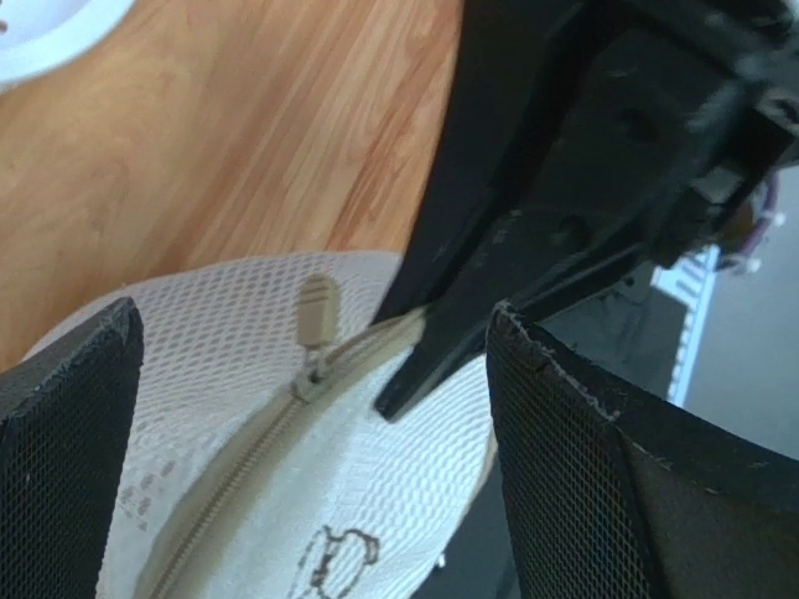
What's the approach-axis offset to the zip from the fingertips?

26 mm.

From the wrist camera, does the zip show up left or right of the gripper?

Right.

